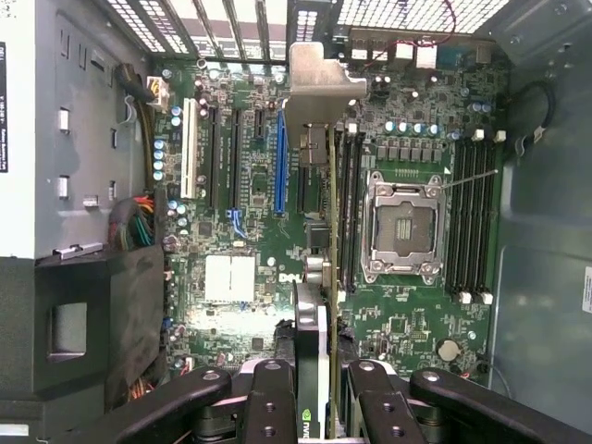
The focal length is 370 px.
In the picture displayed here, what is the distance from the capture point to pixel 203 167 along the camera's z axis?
329 millimetres

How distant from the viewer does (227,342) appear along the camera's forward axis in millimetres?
340

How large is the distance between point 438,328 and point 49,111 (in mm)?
349

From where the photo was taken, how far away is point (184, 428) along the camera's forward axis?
0.292ft

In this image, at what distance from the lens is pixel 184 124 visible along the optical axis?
1.036ft

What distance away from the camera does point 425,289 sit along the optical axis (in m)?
0.34

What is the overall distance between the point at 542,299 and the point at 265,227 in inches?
9.16

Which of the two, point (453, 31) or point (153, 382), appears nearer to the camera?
point (453, 31)

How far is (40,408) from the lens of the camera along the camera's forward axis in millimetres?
197

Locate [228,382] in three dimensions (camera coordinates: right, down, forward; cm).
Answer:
(-1.8, 4.1, 9.6)

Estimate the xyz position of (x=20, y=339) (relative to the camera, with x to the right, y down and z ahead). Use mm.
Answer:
(-142, 58, 186)

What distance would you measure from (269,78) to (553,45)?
21.6cm

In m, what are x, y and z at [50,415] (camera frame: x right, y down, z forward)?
(-0.136, 0.105, 0.200)

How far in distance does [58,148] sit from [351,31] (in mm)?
233

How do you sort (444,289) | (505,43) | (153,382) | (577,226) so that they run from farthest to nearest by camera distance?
(444,289) → (153,382) → (505,43) → (577,226)

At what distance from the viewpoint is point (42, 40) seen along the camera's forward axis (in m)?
0.19

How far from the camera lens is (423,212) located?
0.34m

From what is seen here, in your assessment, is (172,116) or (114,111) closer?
(114,111)

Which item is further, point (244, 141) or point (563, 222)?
point (244, 141)

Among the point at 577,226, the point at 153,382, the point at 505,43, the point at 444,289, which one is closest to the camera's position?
the point at 577,226

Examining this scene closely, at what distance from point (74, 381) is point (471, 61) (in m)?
0.39

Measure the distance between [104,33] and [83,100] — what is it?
57 mm

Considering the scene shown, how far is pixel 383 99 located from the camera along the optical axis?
330 millimetres
